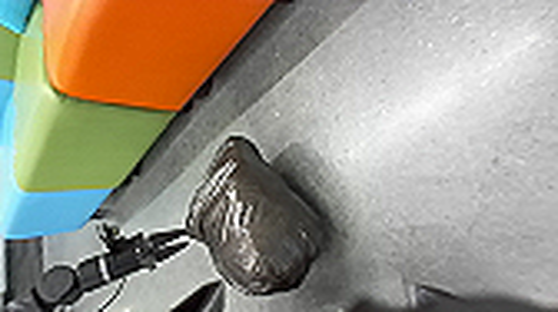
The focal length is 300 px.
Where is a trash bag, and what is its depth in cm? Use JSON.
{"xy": [257, 227], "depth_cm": 56.2}
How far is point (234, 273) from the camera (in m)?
0.576
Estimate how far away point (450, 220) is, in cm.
52.9
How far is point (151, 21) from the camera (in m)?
0.646
